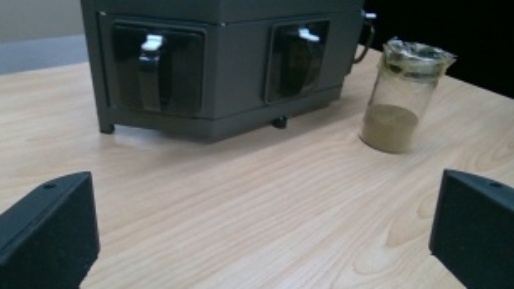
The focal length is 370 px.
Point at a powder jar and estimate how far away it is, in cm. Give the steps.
Position in the image: (405, 93)
Edges: (372, 89), (427, 104)
Span in pixels = √((427 - 372)² + (104 - 89)²) = 57 px
True span ≈ 7.1 cm
Distance from the camera = focal length · true span / span in pixels = 370 · 7.1 / 57 = 46.1 cm
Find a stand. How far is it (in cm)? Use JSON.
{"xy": [229, 54], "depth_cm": 41.6}
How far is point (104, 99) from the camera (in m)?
0.454
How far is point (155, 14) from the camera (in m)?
0.396
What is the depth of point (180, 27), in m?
0.394
